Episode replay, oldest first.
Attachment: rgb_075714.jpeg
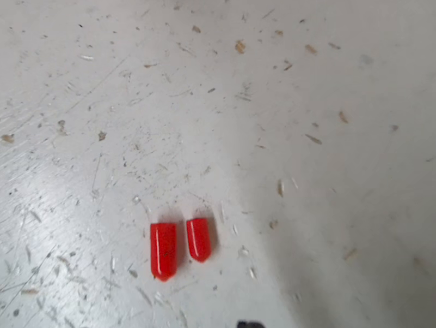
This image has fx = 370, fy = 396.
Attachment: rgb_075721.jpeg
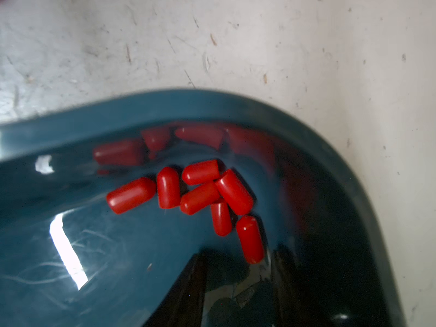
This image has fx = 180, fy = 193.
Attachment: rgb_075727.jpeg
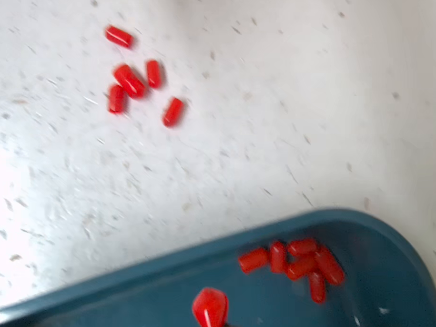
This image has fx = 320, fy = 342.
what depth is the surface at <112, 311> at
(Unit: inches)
7.7

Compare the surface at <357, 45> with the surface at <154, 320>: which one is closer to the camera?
surface at <154, 320>

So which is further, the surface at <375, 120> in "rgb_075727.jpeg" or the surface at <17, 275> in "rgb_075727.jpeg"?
surface at <375, 120> in "rgb_075727.jpeg"

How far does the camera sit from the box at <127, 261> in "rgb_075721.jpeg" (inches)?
3.8

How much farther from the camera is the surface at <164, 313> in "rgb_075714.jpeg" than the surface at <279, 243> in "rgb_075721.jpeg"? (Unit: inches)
2.6

